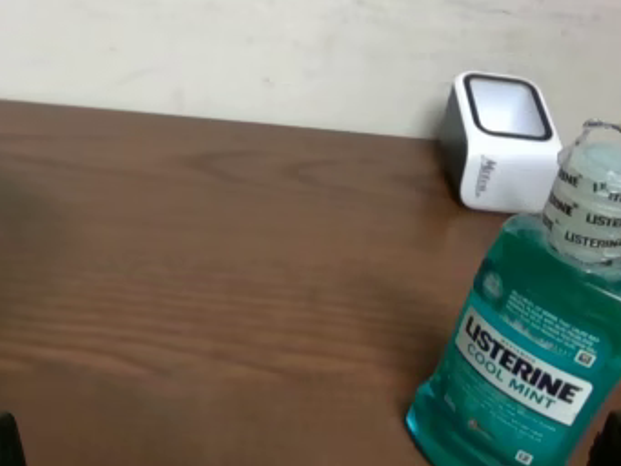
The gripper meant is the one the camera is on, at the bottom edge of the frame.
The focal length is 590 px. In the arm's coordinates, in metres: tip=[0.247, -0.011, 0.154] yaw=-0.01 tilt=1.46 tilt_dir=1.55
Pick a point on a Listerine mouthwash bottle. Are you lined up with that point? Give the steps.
Listerine mouthwash bottle: pixel (556, 319)
Going straight down, the gripper lands: below the picture
Gap right in the picture ~ 0.103 m
Gap up in the picture ~ 0.107 m
Picture right, in the arm's axes = (cos(yaw), sin(yaw)) = (cos(-0.01), sin(-0.01)) = (1.000, -0.010)
Picture up, in the arm's axes = (-sin(yaw), cos(yaw)) = (0.010, 1.000)
Move = gap right * picture right + gap up * picture up = 0.103 * (1.000, -0.010) + 0.107 * (0.010, 1.000) = (0.104, 0.106) m
Goal = tip + move = (0.247, -0.011) + (0.104, 0.106) = (0.351, 0.095) m
Length of the move = sqrt(0.104**2 + 0.106**2) = 0.148 m
Lined up (within 0.02 m)? 0.148 >= 0.02, so no
